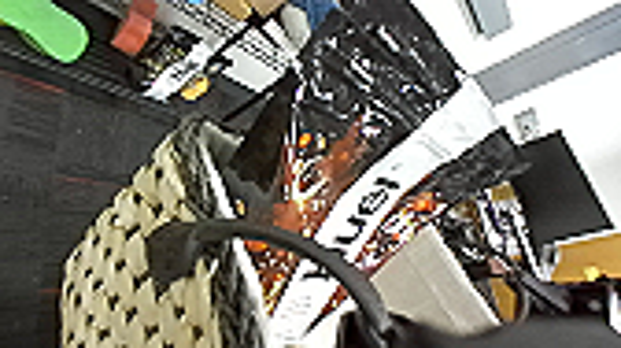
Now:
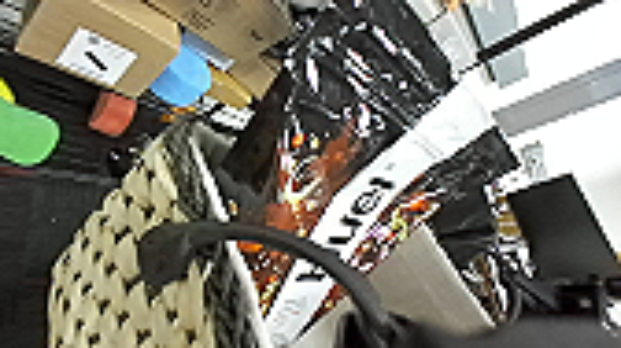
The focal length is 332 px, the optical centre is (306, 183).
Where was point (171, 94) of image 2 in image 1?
out of view
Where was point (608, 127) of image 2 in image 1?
[600, 92]
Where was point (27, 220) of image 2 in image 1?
[57, 126]
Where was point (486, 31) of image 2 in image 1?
out of view
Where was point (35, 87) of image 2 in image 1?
hidden
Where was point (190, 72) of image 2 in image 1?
out of view
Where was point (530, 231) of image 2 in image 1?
[521, 186]
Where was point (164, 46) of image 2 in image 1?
out of view
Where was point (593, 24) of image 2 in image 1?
out of view
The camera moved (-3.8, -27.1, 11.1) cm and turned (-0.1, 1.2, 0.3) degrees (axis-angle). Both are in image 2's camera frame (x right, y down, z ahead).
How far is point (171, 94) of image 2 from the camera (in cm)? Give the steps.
Same point in image 1: out of view, so can't triangulate
Estimated depth ≈ 62.4 cm
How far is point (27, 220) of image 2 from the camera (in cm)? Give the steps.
Same point in image 1: (57, 126)
Lens distortion: small
With the camera's turn undone = (57, 126) rotated by (0.1, -1.2, -0.3) degrees = (46, 126)
Shift in y = 126 - 220 = -94 px
Pixels from centre = 126 - 183 = -57 px
Depth = (focal length × move down - pixels from centre × move ahead) / shift = (332 × (-27.1) - (-57) × 11.1) / (-94) = (-8997.2 - (-632.7)) / (-94) = -8364.5 / (-94) = 89.0 cm
